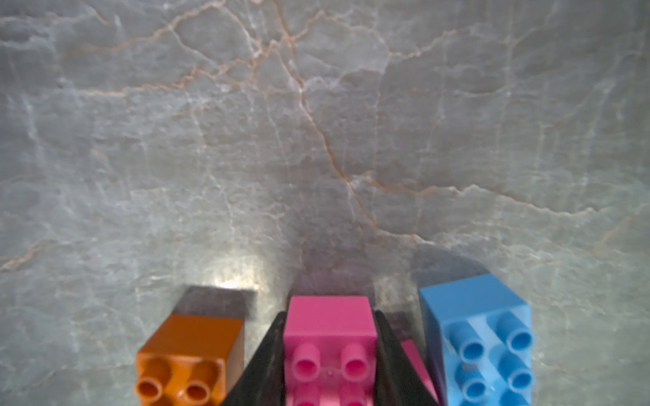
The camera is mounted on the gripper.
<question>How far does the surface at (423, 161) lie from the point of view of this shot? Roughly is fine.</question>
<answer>approx. 3 in</answer>
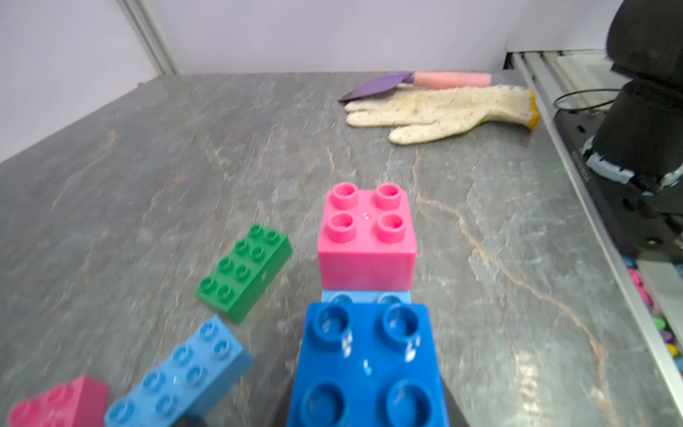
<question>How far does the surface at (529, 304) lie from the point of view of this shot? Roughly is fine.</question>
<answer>approx. 6 in</answer>
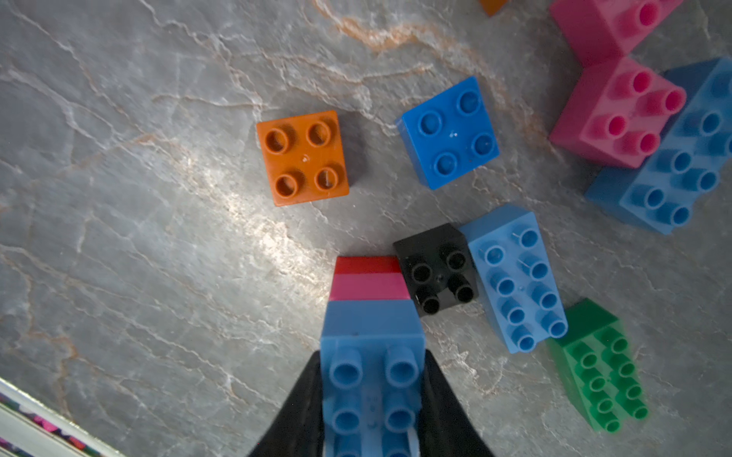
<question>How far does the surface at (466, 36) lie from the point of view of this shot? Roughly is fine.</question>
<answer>approx. 4 in</answer>
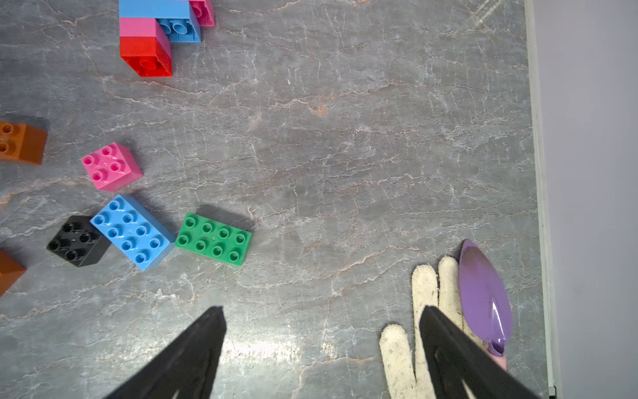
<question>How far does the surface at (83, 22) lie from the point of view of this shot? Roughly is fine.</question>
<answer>approx. 9 in</answer>
